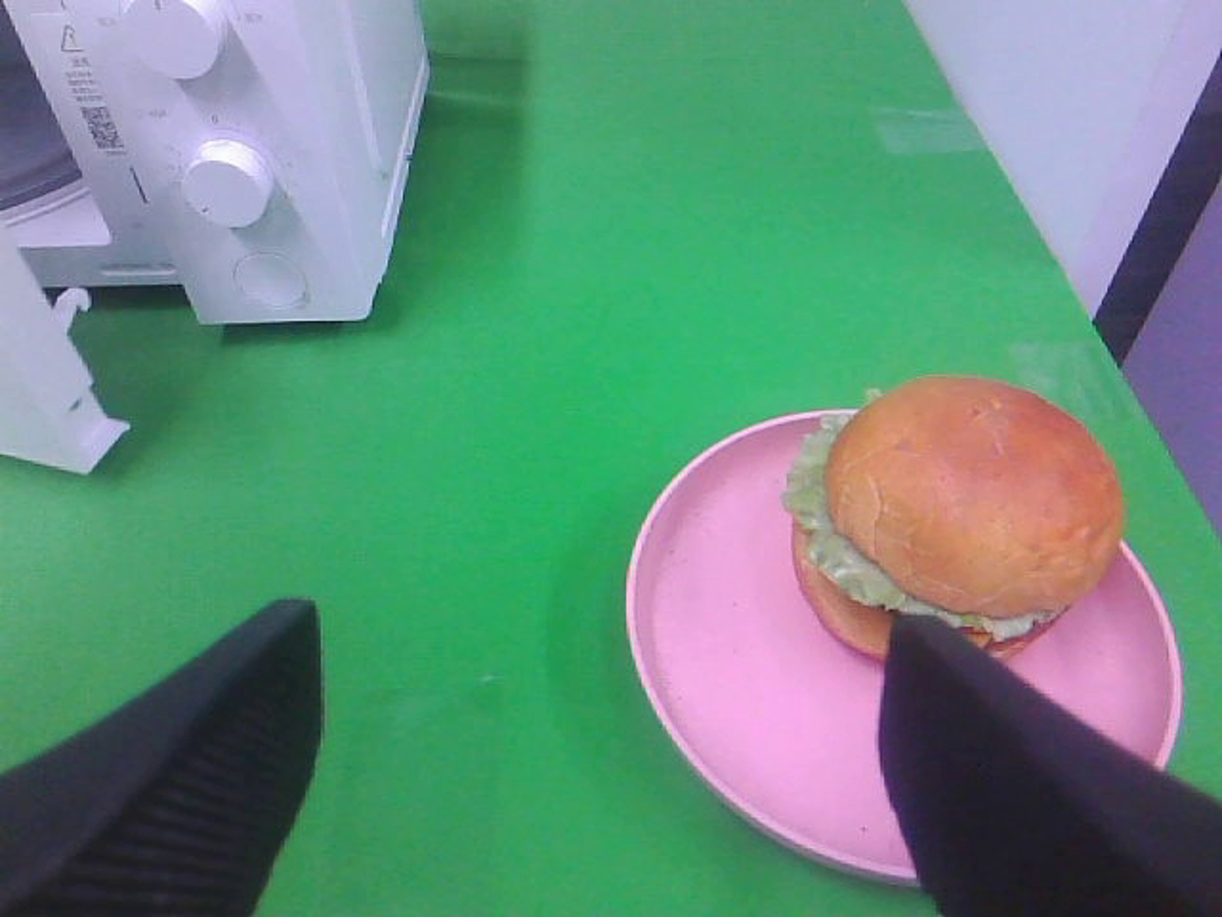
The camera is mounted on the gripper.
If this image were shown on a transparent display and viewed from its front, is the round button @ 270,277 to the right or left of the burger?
Left.
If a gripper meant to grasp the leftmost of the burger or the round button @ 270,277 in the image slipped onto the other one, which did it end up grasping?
The burger.
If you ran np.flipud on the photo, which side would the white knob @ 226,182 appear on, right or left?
Left.
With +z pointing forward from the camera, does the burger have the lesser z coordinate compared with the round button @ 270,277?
Yes.
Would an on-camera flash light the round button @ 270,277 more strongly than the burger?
No.
